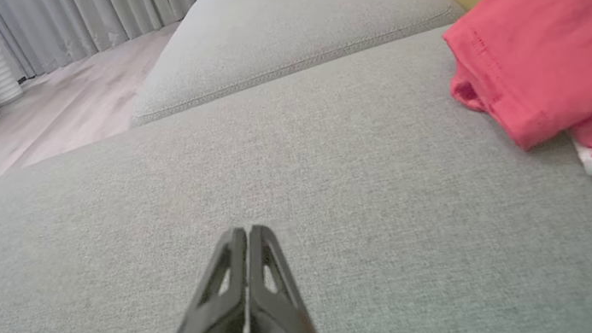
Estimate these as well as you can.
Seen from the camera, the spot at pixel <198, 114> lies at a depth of 425 millimeters.
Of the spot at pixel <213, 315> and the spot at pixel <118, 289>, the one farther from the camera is the spot at pixel <118, 289>.
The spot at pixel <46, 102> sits 2637 millimeters from the camera.
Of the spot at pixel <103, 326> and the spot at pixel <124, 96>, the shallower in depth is the spot at pixel <103, 326>.
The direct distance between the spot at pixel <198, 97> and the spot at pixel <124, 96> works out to 1671 millimeters.
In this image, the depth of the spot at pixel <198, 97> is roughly 633 millimeters.
